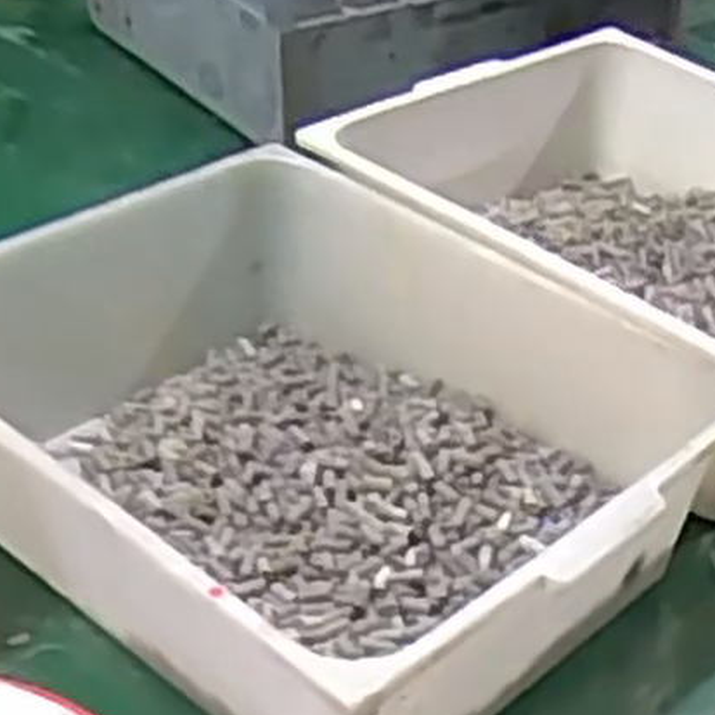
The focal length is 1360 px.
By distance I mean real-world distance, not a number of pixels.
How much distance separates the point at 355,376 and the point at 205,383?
88 mm

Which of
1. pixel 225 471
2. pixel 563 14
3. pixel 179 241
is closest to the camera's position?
pixel 225 471

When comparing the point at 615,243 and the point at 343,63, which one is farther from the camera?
the point at 343,63

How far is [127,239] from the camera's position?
77.9cm

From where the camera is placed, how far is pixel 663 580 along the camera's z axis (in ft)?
2.216

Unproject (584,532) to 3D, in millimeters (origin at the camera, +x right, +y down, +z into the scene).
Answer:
(91, 70, 538)

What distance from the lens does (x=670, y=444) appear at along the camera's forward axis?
0.660 m

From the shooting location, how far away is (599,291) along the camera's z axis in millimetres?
685

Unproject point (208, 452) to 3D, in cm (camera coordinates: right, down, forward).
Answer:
(-7.9, 5.1, 73.4)

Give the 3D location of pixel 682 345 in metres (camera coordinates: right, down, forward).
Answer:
(0.156, -0.006, 0.645)

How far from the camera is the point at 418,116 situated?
0.891m

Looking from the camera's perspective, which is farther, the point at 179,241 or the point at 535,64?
the point at 535,64

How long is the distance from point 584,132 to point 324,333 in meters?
0.259

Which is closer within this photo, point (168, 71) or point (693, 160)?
point (693, 160)

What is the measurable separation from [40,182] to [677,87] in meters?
0.471

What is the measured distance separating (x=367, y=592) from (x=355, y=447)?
9.4 cm

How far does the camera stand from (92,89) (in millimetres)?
1146

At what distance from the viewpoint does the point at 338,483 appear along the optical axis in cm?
70.5

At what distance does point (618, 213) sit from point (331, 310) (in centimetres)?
23.0

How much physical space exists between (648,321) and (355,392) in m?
0.182

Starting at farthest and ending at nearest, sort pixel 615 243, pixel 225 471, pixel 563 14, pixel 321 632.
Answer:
pixel 563 14 → pixel 615 243 → pixel 225 471 → pixel 321 632

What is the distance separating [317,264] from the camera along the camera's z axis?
32.12 inches

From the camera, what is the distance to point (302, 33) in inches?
39.22
